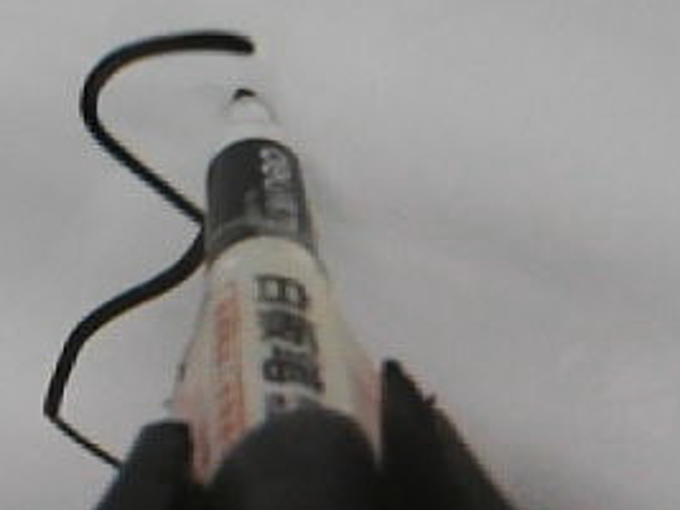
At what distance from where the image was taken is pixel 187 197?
22.1cm

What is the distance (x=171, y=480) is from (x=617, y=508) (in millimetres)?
139

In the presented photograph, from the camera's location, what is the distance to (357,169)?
0.203 m

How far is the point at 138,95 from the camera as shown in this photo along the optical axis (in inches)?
8.36

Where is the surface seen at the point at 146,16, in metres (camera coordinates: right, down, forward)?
(-0.032, -0.039, 0.203)

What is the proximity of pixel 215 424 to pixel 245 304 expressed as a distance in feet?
0.075

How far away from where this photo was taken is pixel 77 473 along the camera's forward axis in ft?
0.895

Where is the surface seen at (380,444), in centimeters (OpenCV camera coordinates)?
(0.3, 1.6, 10.8)

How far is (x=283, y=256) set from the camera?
0.152 m

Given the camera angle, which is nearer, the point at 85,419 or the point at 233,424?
the point at 233,424

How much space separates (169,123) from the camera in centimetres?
21.3

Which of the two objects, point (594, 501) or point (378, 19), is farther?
point (594, 501)

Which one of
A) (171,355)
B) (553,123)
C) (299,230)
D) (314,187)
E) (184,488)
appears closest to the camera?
(184,488)

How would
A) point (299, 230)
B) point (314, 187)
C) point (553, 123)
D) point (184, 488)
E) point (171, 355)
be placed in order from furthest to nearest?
point (171, 355) → point (314, 187) → point (553, 123) → point (299, 230) → point (184, 488)

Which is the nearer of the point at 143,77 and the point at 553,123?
the point at 553,123

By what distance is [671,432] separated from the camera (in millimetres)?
207

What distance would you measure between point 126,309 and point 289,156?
72 mm

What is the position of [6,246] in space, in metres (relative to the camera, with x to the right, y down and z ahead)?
(-0.066, -0.002, 0.245)

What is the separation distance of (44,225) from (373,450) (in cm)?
14.6

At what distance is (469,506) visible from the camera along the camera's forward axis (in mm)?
91

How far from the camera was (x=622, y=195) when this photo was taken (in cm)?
18.8

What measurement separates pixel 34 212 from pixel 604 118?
0.366 ft

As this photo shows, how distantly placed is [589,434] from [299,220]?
76 millimetres
